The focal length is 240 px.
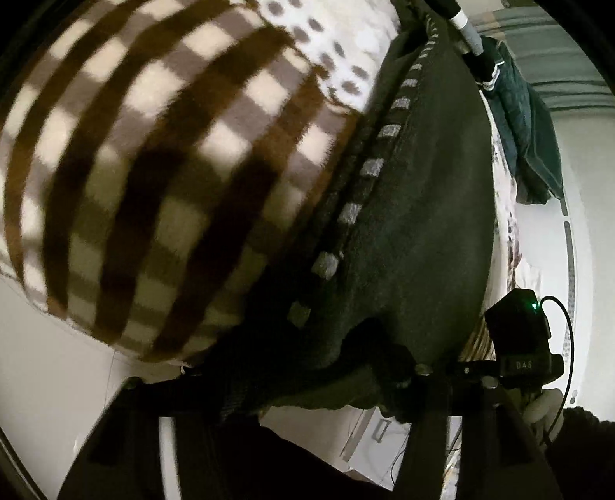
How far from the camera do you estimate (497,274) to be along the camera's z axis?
379 millimetres

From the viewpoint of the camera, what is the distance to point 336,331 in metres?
0.090

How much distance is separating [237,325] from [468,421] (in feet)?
0.324

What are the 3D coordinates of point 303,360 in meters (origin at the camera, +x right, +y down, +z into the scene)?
(-0.002, 0.044, 0.090)

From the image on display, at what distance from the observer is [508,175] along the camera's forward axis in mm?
734

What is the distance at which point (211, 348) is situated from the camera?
88mm

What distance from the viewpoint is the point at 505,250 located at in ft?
1.544

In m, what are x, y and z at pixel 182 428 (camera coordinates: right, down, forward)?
(-0.039, 0.054, 0.050)

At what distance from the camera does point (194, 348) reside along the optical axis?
0.274ft

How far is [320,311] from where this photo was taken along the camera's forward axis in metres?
0.092

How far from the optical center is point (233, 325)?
9.2cm

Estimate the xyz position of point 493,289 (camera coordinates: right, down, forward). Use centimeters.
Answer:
(35.8, 7.1, 35.5)

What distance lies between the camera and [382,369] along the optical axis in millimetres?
81
